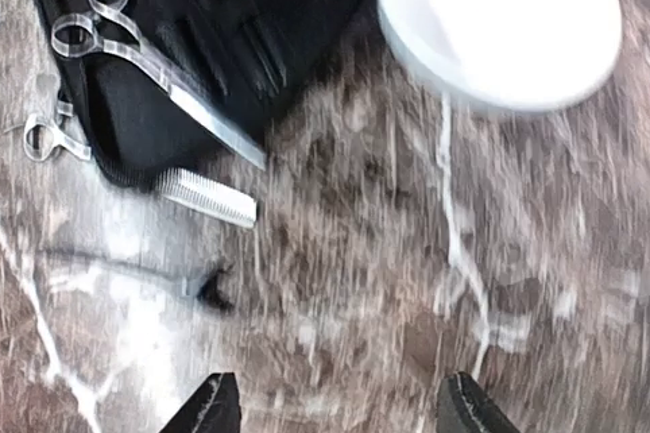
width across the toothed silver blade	1.7 centimeters
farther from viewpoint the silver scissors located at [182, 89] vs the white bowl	The silver scissors
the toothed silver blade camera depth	23.0 centimeters
